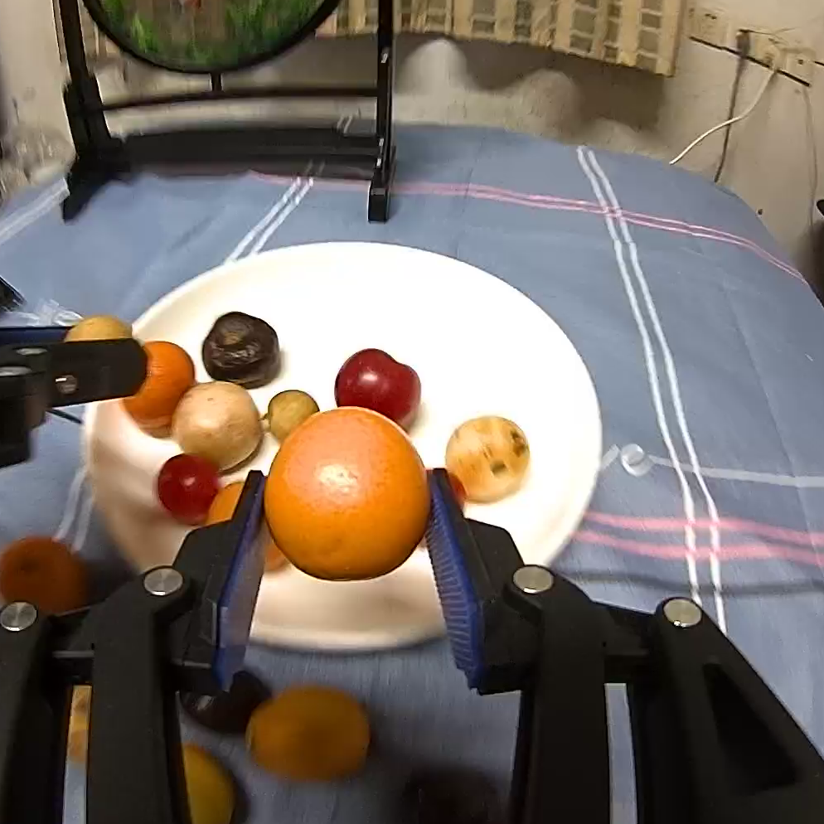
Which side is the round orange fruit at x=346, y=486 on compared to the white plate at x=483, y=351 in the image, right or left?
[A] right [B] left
B
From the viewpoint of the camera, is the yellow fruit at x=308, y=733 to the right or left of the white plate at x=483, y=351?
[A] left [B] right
A
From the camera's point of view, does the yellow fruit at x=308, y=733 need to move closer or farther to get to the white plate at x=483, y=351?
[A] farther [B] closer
A
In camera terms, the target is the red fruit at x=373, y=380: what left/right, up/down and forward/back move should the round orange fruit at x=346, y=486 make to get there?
Right by 1.1 centimetres, up by 1.4 centimetres, forward by 13.5 centimetres.
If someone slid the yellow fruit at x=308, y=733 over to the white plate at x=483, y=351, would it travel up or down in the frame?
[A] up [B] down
A
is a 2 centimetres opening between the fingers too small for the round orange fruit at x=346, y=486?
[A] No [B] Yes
B
